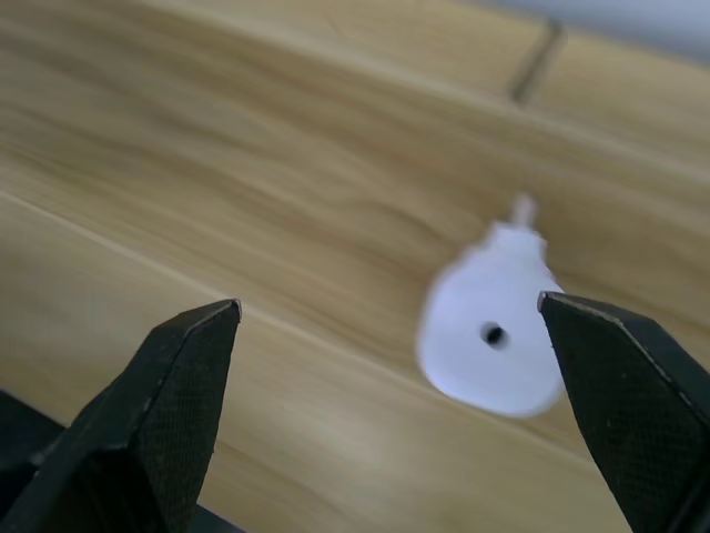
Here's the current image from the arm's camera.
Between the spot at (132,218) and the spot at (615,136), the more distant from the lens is the spot at (132,218).
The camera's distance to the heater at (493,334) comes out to 19.1 cm.
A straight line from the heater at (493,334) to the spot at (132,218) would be 19.0 cm long.
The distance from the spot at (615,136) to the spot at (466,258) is 8.7 cm.
